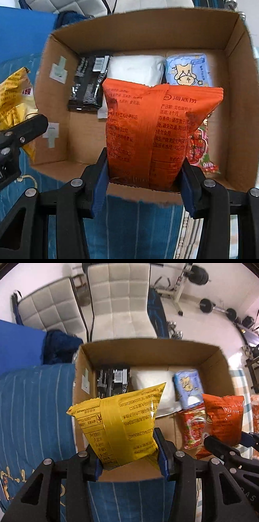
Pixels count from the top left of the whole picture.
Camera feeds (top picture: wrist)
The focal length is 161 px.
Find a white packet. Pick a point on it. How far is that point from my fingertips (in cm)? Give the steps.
Where the fingertips would meet: at (143, 154), depth ≈ 12.9 cm
White packet: at (136, 69), depth ≈ 25.0 cm
Ahead = object depth - fingertip depth = 25.0 - 12.9 = 12.1 cm
Right of the fingertips ≈ -1.1 cm
Down from the fingertips ≈ -10.1 cm
Distance = √(ahead² + right² + down²) = √(12.1² + (-1.1)² + (-10.1)²) = 15.8 cm
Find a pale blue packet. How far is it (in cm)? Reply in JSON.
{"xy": [188, 72], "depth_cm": 24.6}
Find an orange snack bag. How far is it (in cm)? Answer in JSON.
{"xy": [154, 126], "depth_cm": 8.3}
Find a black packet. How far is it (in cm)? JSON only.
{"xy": [89, 82], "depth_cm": 30.0}
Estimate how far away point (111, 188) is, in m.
0.18
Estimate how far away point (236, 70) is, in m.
0.22
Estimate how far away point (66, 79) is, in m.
0.31
